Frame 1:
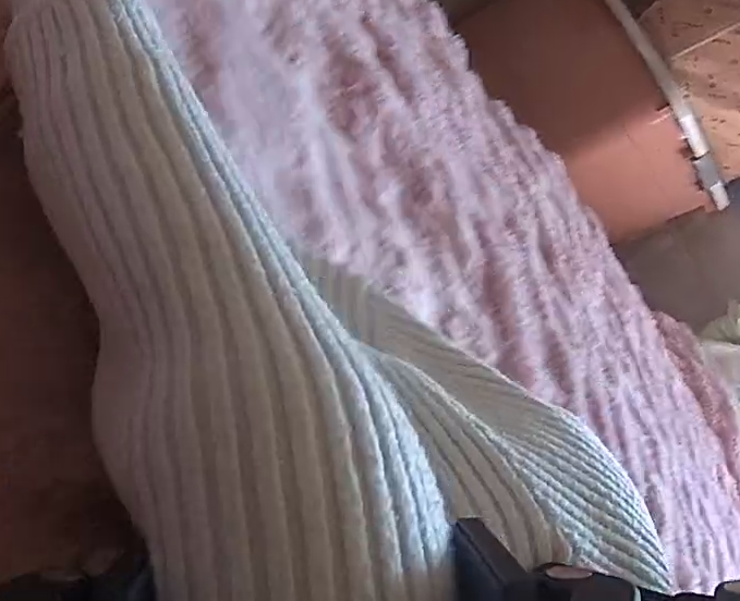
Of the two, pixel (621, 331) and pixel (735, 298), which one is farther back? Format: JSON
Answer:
{"value": "pixel (735, 298)"}
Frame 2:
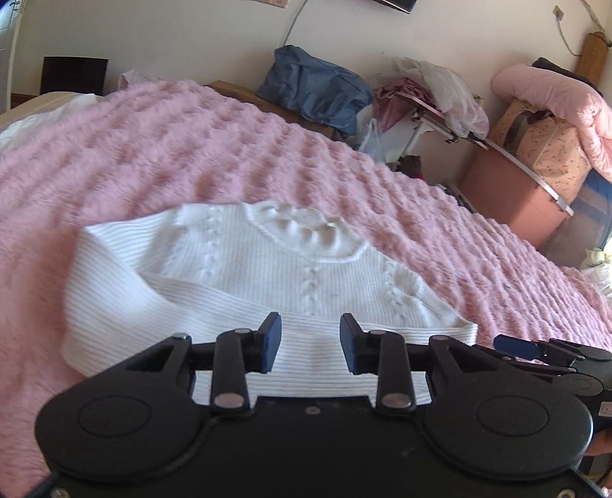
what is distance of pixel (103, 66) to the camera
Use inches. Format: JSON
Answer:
{"value_in": 41.1}
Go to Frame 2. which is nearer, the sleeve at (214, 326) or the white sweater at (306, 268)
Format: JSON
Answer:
{"value": "sleeve"}
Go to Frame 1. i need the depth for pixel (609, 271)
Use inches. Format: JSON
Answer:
{"value_in": 46.8}
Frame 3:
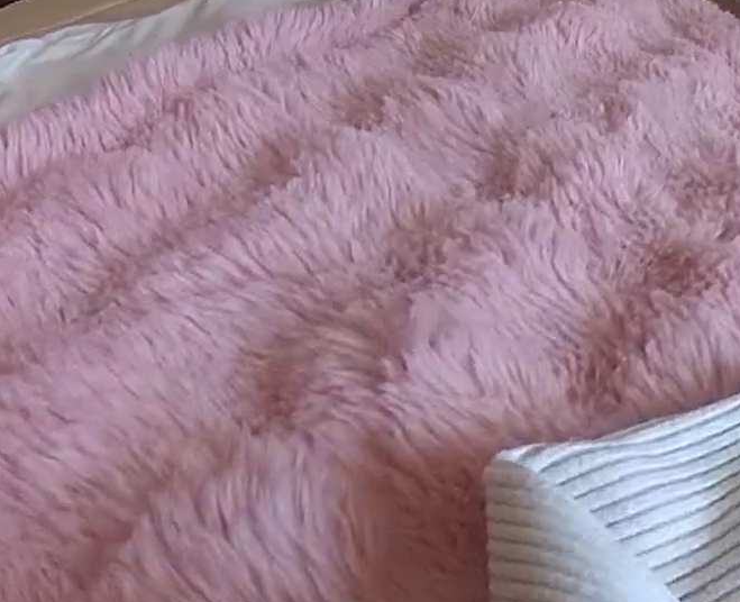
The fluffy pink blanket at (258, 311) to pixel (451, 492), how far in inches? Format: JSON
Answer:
{"value_in": 3.2}
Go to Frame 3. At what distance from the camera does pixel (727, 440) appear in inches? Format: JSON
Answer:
{"value_in": 8.0}
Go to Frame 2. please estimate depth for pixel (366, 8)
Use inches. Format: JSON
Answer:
{"value_in": 42.1}
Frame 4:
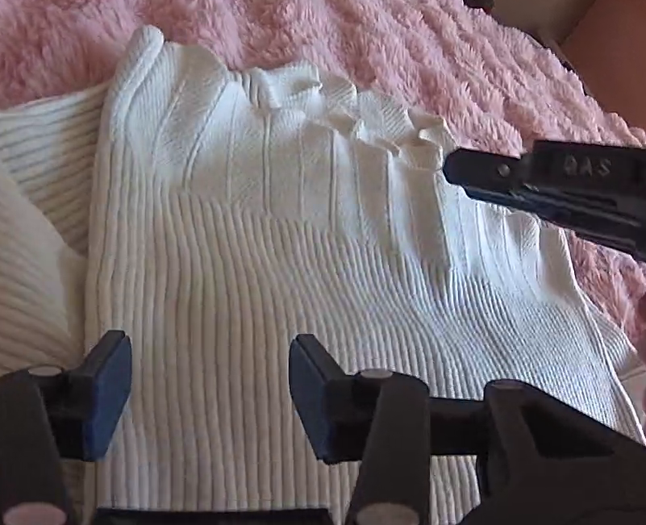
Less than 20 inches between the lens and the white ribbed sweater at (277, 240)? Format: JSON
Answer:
{"value": true}
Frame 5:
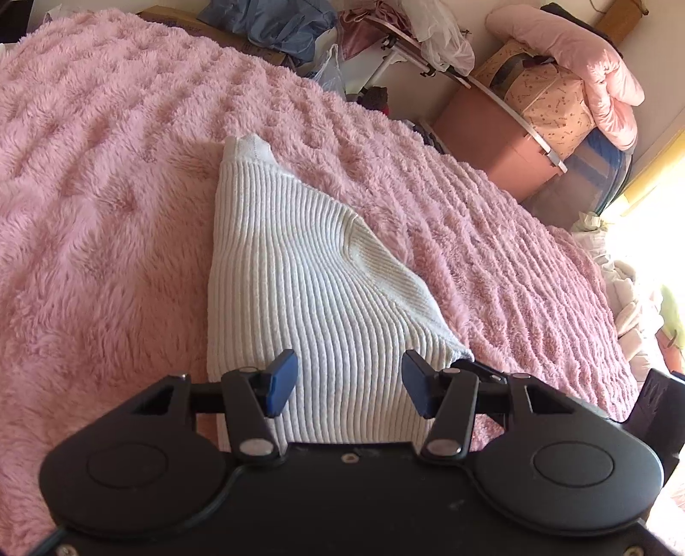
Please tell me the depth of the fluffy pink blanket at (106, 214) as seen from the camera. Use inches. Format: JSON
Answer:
{"value_in": 7.8}
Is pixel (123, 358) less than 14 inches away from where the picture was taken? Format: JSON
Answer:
{"value": true}
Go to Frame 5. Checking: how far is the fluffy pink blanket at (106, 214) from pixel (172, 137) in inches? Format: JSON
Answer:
{"value_in": 5.1}
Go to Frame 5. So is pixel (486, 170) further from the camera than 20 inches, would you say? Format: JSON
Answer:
{"value": true}
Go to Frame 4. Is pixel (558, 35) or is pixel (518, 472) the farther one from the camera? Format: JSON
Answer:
{"value": "pixel (558, 35)"}
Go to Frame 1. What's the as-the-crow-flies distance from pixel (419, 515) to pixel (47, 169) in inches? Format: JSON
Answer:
{"value_in": 4.3}
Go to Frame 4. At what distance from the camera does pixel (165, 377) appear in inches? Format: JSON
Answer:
{"value_in": 7.2}
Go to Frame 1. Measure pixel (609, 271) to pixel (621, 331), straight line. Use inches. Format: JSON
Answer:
{"value_in": 7.6}
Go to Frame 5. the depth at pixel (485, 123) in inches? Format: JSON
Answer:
{"value_in": 47.2}
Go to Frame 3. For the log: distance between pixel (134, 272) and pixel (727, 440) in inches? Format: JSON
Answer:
{"value_in": 7.0}
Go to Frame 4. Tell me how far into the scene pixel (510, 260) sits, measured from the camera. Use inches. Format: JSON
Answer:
{"value_in": 14.1}
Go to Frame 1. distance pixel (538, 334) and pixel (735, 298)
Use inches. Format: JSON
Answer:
{"value_in": 47.4}
